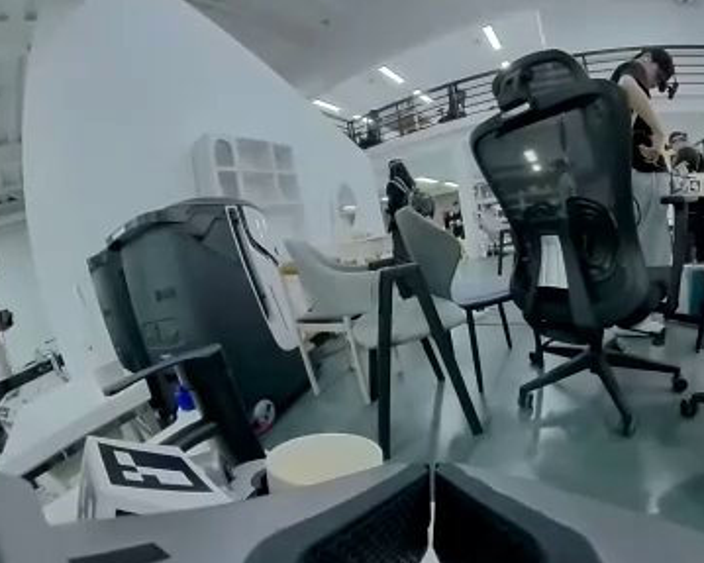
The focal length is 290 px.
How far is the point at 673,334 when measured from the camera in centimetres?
96.2

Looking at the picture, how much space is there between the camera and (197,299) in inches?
47.99

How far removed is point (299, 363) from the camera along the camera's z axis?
1572mm

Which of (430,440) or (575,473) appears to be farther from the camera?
(430,440)

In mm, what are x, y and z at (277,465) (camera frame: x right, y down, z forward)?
(-59, 127, 192)

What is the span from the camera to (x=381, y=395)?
2.807 ft

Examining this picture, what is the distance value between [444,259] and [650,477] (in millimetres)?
954

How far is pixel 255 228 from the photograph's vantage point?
5.145 feet

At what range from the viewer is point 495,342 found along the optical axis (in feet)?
5.105

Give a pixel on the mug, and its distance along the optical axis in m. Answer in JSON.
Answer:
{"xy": [322, 460], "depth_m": 0.197}

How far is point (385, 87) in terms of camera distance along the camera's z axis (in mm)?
6130

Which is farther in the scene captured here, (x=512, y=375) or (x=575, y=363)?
(x=512, y=375)

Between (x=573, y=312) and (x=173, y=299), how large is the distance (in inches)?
57.01

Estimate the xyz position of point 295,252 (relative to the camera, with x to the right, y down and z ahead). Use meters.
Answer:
(-0.182, -0.094, 0.978)

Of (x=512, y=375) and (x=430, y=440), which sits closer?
(x=430, y=440)

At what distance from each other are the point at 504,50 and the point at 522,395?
21.442 ft

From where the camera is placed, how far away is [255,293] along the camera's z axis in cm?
145.7

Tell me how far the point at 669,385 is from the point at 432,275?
1060mm
